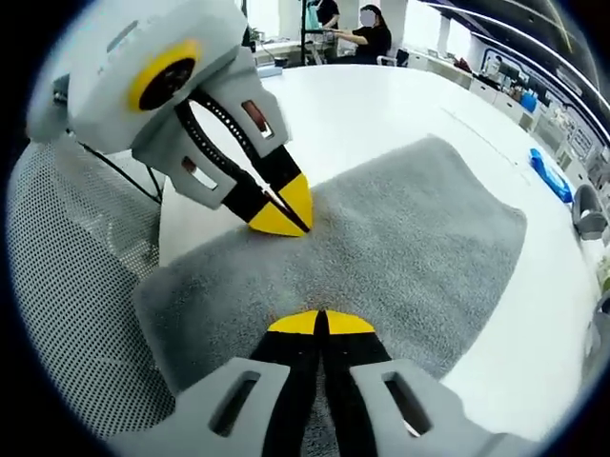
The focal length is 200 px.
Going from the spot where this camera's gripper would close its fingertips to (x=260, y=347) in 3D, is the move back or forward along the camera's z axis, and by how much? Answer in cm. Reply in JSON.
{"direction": "back", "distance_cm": 6.0}

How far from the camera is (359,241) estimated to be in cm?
15.2

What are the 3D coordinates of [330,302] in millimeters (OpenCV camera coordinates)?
(9, 54, 126)

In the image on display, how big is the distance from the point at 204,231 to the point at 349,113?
0.274 m

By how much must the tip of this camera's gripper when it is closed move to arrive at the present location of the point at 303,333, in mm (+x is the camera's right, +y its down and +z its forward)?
(-17, -4, -46)

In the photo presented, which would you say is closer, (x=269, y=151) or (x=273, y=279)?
(x=269, y=151)

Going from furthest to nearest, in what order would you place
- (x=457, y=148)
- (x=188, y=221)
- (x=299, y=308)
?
(x=457, y=148), (x=188, y=221), (x=299, y=308)

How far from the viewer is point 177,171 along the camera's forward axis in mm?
92

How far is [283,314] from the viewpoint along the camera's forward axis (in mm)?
121

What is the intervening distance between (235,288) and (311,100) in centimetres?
34.5

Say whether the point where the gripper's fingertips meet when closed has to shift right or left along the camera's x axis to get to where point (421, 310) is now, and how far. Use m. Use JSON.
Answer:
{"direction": "right", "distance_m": 0.062}

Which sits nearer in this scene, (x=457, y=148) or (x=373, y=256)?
(x=373, y=256)

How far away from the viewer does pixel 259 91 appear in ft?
0.305

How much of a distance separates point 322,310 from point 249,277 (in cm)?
5.8

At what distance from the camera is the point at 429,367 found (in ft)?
0.309

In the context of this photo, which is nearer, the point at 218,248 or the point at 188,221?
the point at 218,248

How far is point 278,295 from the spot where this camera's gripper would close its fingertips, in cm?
3.7

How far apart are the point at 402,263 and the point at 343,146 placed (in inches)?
6.24

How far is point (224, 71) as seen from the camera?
0.074m

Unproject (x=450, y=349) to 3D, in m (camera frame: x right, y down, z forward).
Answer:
(0.097, 0.093, 0.099)

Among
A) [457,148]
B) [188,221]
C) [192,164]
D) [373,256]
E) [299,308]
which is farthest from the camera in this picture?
[457,148]

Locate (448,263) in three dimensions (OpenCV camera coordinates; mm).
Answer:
(107, 34, 135)

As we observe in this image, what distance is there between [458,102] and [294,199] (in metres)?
0.661

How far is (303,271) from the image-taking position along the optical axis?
13.9cm

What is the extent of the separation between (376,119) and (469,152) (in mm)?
166

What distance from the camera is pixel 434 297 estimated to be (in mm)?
121

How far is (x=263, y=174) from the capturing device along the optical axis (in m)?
0.121
